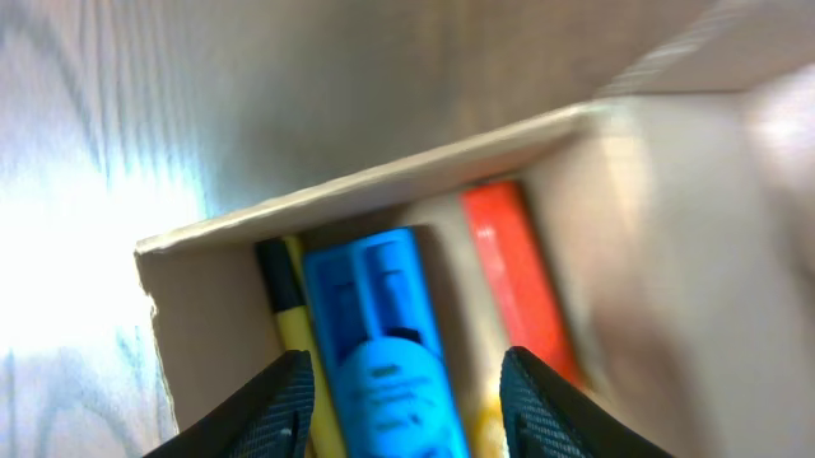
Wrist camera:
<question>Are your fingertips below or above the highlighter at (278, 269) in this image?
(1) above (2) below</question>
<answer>(2)</answer>
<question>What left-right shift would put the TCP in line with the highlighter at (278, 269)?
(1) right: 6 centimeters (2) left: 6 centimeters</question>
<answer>(2)</answer>
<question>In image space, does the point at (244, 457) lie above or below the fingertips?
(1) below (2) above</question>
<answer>(1)</answer>
